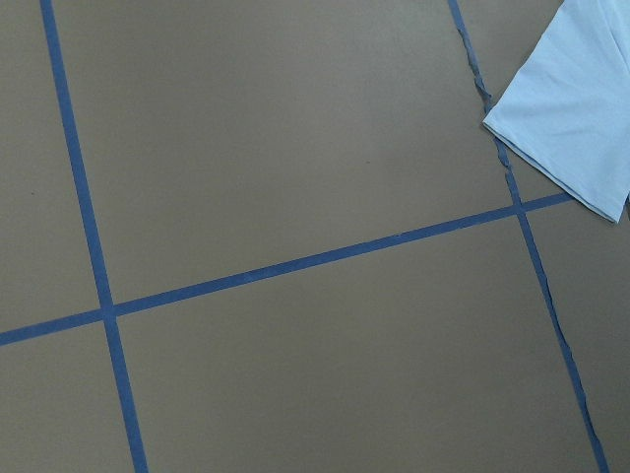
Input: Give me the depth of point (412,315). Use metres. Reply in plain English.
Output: It's 0.428 m away.
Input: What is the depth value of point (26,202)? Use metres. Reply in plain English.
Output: Approximately 0.386 m.
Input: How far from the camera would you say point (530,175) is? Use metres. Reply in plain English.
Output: 0.475 m from the camera.
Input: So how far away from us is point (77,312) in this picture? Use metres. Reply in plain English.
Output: Depth: 0.379 m.
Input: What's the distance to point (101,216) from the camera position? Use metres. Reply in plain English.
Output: Estimated at 0.395 m.
